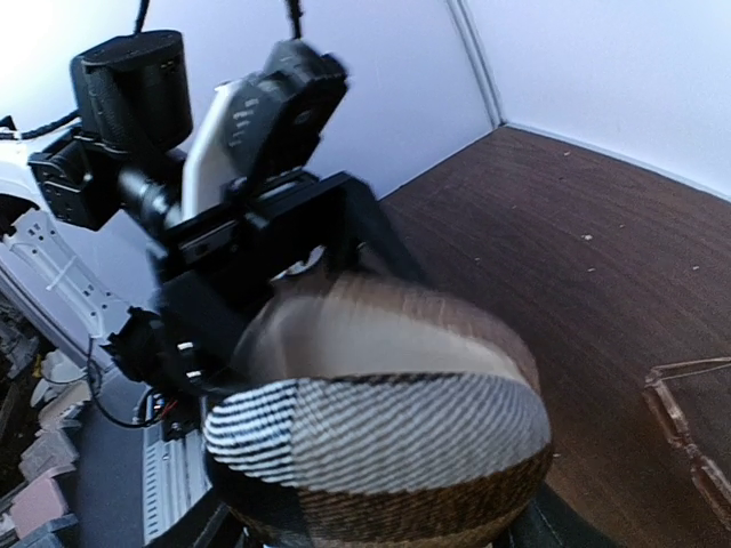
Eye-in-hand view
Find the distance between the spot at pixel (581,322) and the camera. 340 mm
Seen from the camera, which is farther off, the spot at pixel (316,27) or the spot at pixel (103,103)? the spot at pixel (316,27)
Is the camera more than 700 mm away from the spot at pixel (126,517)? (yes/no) no
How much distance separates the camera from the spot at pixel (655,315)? 302 mm
